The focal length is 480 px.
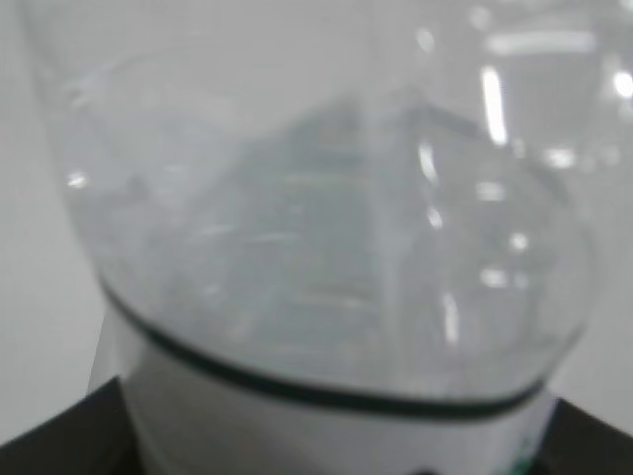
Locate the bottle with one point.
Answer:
(327, 228)

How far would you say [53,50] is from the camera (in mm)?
381

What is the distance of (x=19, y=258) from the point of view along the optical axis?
35.3cm

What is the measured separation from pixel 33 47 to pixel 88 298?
0.676ft

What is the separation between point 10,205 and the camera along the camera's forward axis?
0.346 metres

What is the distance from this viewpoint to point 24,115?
0.359m

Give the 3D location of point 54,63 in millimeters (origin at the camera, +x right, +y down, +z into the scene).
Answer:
(-205, -121, 380)

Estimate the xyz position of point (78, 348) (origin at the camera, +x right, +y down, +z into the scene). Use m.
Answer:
(-0.202, 0.108, 0.411)

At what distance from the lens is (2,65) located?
34.1 cm

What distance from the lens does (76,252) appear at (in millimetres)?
409

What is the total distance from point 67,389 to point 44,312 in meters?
0.072

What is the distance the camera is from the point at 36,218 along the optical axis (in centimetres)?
36.9

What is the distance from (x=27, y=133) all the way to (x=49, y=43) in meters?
0.076

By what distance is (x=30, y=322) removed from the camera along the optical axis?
36.3 centimetres
